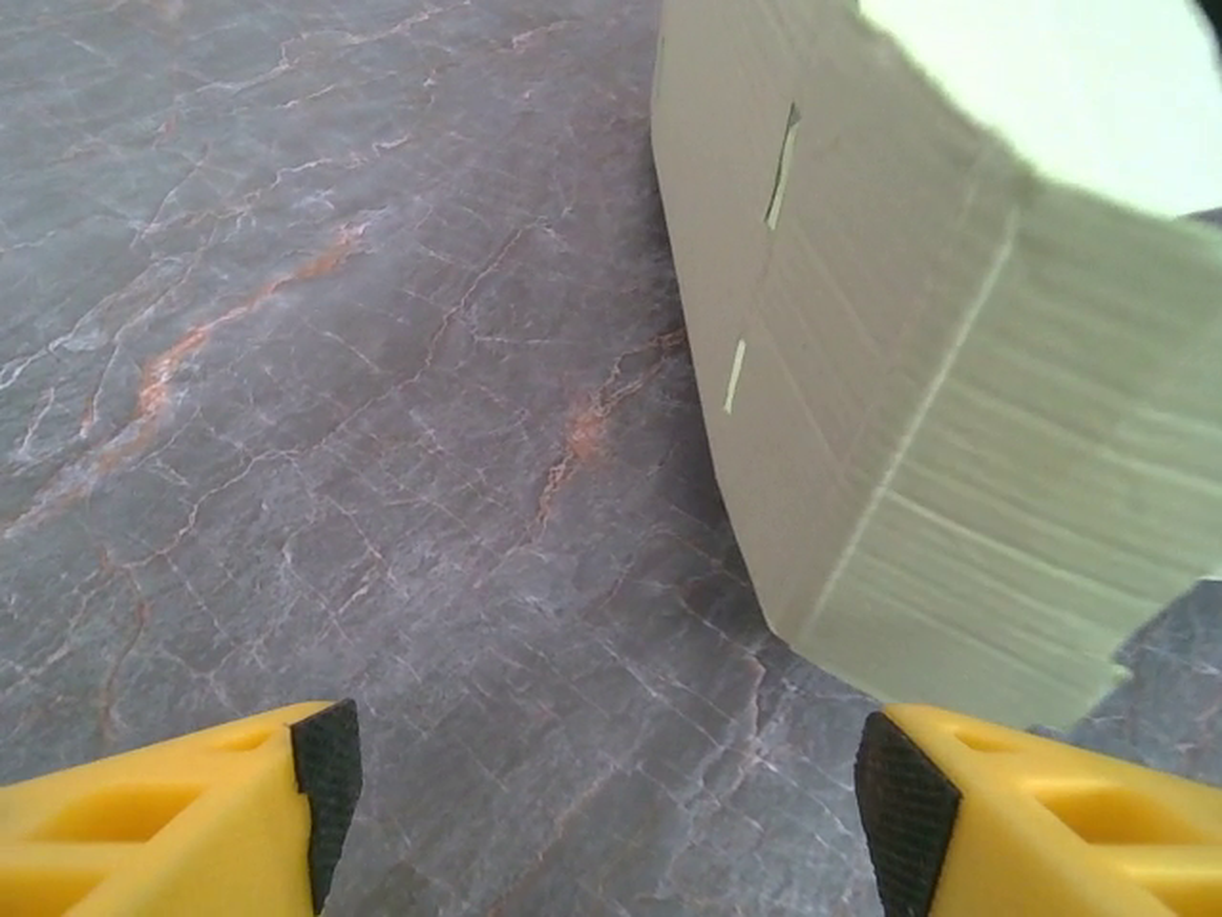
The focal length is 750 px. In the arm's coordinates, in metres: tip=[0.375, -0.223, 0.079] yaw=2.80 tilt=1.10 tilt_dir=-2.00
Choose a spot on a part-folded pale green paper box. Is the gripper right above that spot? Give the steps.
Part-folded pale green paper box: pixel (951, 306)
Spot straight below the gripper: (561, 838)
Offset right in the image ≈ 0.033 m
Offset up in the image ≈ 0.036 m
Image right, in the arm's axes = (cos(yaw), sin(yaw)) = (cos(2.80), sin(2.80)) = (-0.942, 0.335)
Image up, in the arm's axes = (-sin(yaw), cos(yaw)) = (-0.335, -0.942)
Move = offset right × image right + offset up × image up = 0.033 × (-0.942, 0.335) + 0.036 × (-0.335, -0.942) = (-0.043, -0.023) m
Goal = tip + move = (0.375, -0.223) + (-0.043, -0.023) = (0.332, -0.246) m
Distance to move = √((-0.043)² + (-0.023)²) = 0.049 m
Lined up (within 0.02 m)? 0.049 ≥ 0.02, so no
